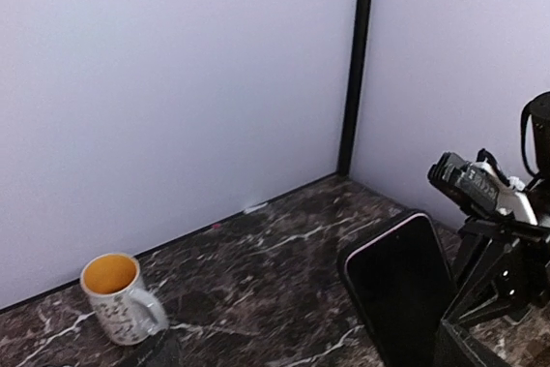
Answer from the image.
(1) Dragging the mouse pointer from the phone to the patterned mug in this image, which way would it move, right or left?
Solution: Left
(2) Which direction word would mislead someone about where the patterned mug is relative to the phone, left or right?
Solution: Right
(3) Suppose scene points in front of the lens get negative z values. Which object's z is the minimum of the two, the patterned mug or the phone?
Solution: The patterned mug
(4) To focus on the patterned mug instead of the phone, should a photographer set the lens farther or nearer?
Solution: Farther
